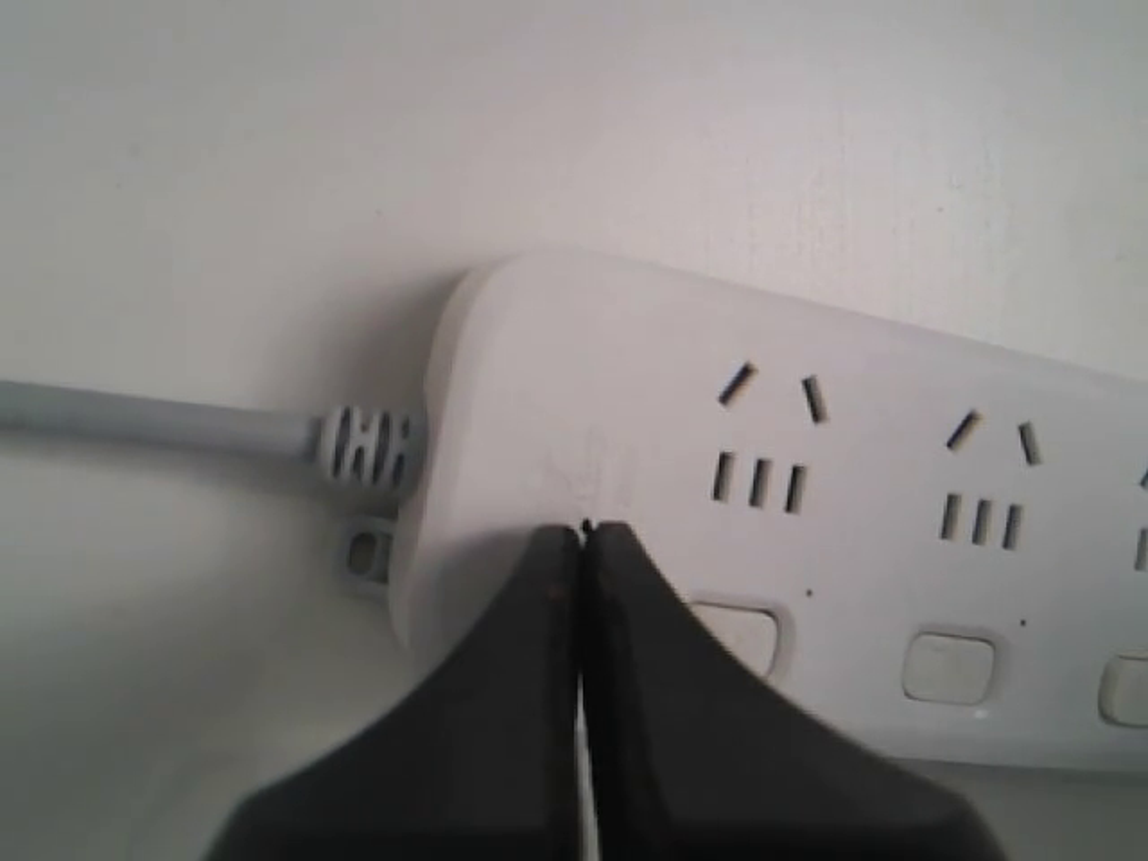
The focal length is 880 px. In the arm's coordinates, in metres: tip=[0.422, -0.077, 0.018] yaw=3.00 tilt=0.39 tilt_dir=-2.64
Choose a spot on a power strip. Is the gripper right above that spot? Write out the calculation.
Power strip: pixel (899, 512)
Spot straight below the gripper: (513, 546)
Offset right in the image: about 0.055 m
Offset up in the image: about 0.010 m
Image right, in the arm's axes = (cos(yaw), sin(yaw)) = (cos(3.00), sin(3.00)) = (-0.990, 0.141)
Image up, in the arm's axes = (-sin(yaw), cos(yaw)) = (-0.141, -0.990)
Move = offset right * image right + offset up * image up = 0.055 * (-0.990, 0.141) + 0.010 * (-0.141, -0.990) = (-0.056, -0.002) m
New position = tip + move = (0.422, -0.077) + (-0.056, -0.002) = (0.366, -0.079) m
Length of the move = sqrt((-0.056)^2 + (-0.002)^2) = 0.056 m
Lined up (within 0.02 m)? 0.056 >= 0.02, so no
